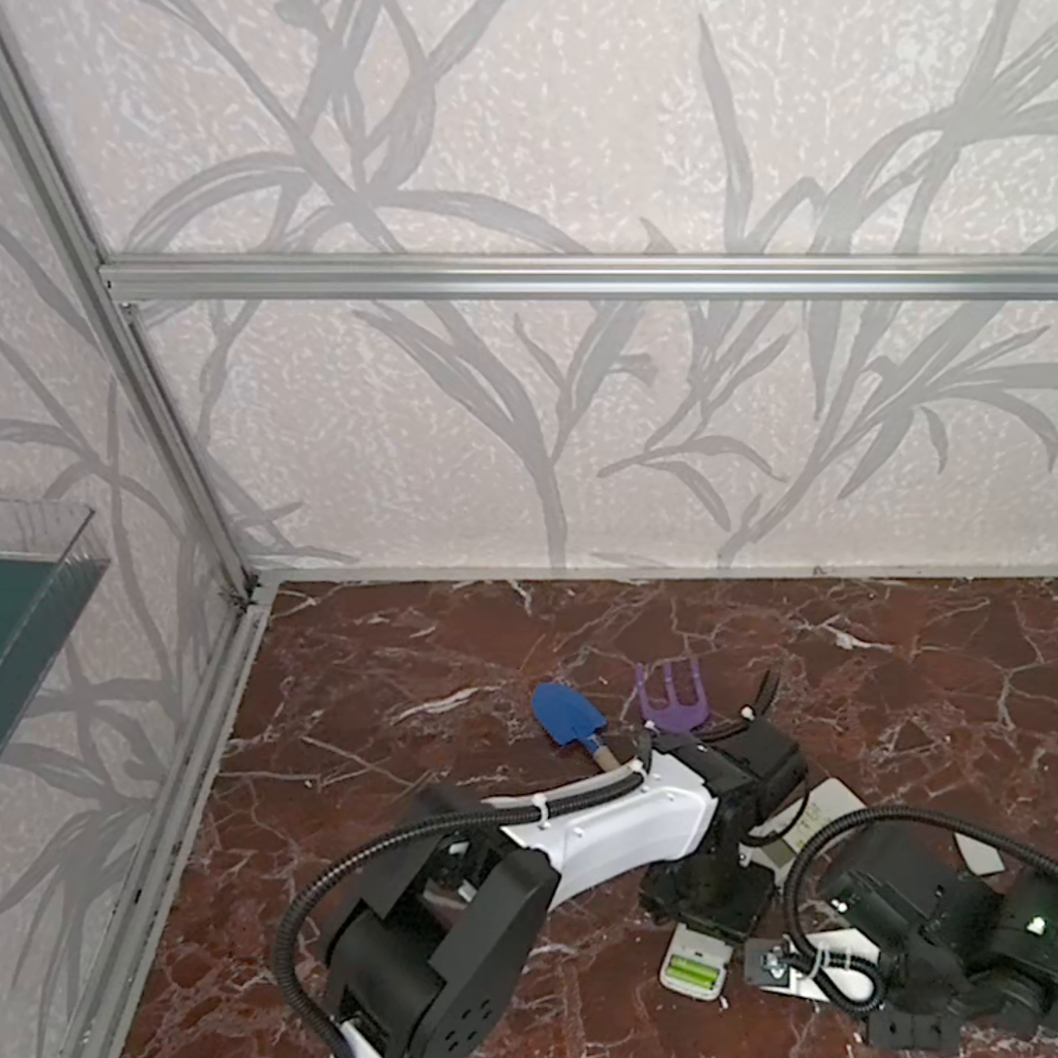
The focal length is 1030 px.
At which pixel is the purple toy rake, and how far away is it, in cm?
(672, 714), 111.8 cm
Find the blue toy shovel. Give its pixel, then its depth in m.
(568, 717), 1.111 m
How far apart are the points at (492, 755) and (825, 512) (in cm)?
48.4
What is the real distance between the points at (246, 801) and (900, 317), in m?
0.825
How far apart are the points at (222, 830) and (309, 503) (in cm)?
39.9
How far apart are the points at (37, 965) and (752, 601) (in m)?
0.805
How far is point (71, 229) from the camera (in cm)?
91.3
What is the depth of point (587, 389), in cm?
110.0
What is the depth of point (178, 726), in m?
1.167
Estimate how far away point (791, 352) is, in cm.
106.6
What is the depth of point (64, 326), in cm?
95.2
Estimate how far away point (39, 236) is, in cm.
91.2
